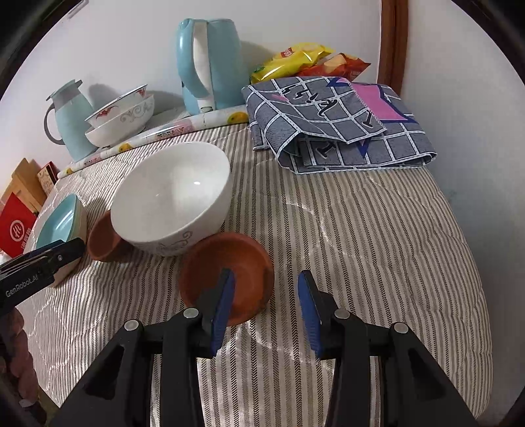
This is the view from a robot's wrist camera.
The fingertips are 3.6 centimeters off the bed.
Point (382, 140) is 2.6 centimeters above the bed.
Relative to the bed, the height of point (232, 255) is 2.2 centimeters.
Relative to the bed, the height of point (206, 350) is 9.1 centimeters.
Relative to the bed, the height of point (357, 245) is 0.0 centimeters.
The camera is 16.2 centimeters above the bed.
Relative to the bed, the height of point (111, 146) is 1.9 centimeters.
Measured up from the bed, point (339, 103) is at 5.1 centimeters.
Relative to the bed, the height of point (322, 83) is 7.6 centimeters.
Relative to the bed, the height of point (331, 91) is 6.5 centimeters.
